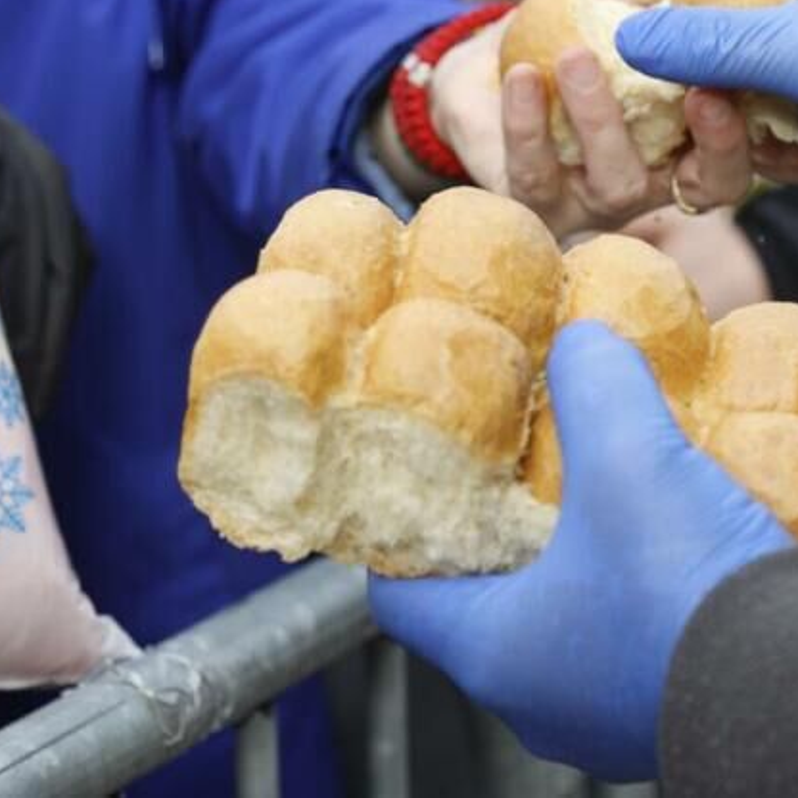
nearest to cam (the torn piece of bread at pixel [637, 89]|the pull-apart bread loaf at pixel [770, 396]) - The pull-apart bread loaf.
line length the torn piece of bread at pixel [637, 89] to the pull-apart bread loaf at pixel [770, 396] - 28.8cm.
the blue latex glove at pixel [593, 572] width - 10.7cm.
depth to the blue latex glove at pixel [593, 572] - 111.6cm.
